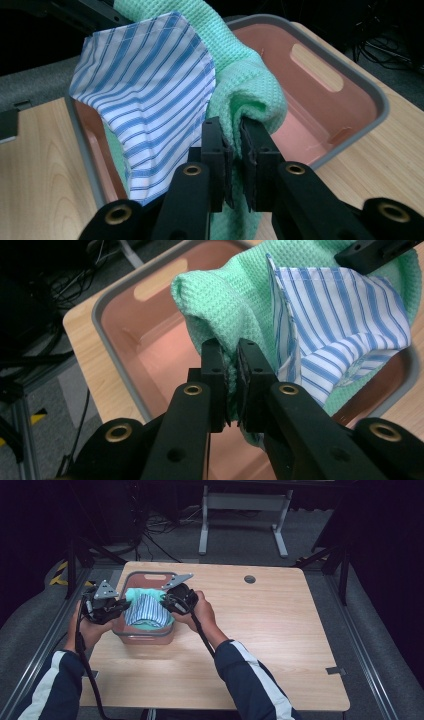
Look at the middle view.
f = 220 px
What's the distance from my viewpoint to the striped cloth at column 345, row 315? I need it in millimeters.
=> approx. 124 mm
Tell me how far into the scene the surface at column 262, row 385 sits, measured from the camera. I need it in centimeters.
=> approx. 8.0 cm
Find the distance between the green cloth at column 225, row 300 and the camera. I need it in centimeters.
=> approx. 10.4 cm
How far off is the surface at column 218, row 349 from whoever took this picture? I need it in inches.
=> approx. 3.9 in
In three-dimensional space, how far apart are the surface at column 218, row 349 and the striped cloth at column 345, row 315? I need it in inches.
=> approx. 3.2 in
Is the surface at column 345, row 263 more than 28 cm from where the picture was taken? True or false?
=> false
